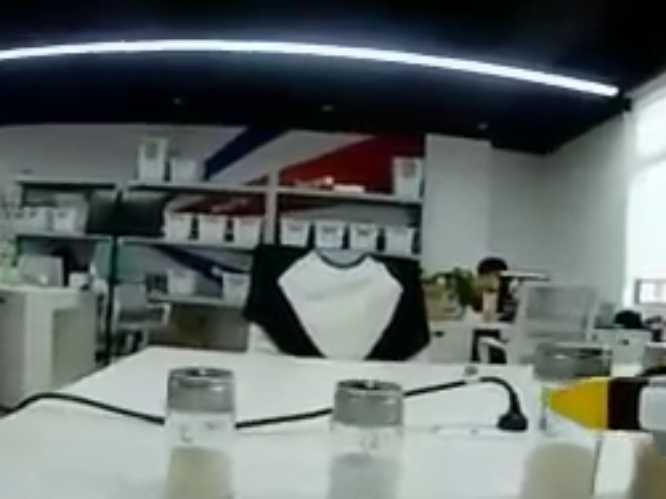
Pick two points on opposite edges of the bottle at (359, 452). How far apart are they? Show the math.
True size ≈ 4.3 cm
Opposite edges: (333, 451), (401, 455)
Apparent size = √((401 - 333)² + (455 - 451)²) = 68 px
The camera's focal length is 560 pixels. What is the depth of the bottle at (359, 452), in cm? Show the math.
Depth = focal length × true size / apparent size = 560 × 4.3 / 68 = 35.4 cm
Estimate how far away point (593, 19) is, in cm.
305.6
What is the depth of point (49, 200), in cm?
487.5
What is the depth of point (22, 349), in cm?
286.2
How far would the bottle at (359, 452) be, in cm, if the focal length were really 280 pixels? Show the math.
Depth = focal length × true size / apparent size = 280 × 4.3 / 68 = 17.7 cm
